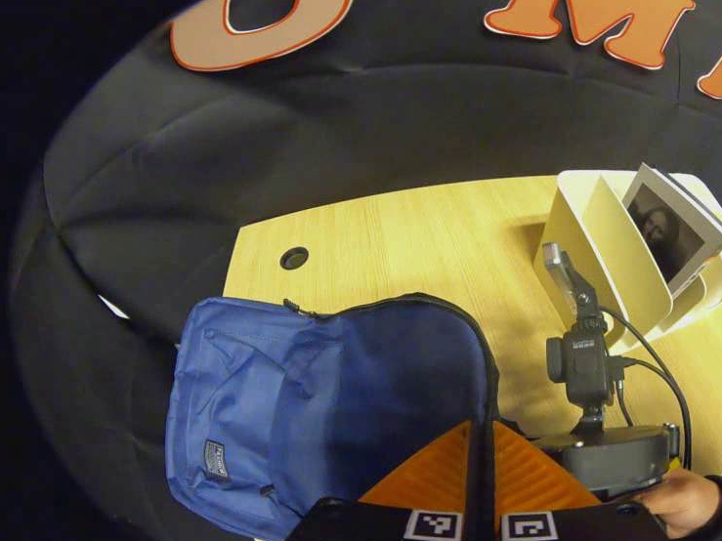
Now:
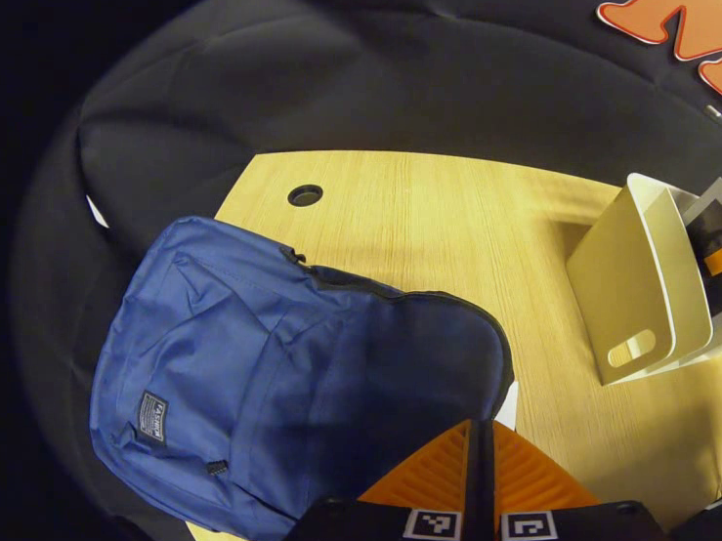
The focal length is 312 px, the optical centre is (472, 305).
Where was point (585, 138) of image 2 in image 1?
[524, 141]
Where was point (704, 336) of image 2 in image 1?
[666, 305]
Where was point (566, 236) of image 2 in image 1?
[529, 238]
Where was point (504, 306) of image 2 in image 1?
[482, 317]
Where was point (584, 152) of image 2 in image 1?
[529, 154]
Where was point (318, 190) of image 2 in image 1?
[303, 251]
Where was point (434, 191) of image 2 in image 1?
[402, 227]
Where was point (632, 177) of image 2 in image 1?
[562, 175]
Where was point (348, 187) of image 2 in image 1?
[328, 241]
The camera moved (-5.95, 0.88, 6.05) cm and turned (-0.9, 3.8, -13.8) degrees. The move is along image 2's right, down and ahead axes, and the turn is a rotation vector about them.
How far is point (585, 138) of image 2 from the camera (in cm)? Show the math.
Same point in image 1: (524, 141)
Lens distortion: too large to triangulate
Depth by eye ≈ 50.1 cm
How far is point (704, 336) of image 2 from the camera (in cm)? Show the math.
Same point in image 1: (666, 305)
Lens distortion: too large to triangulate
Depth by eye ≈ 29.6 cm
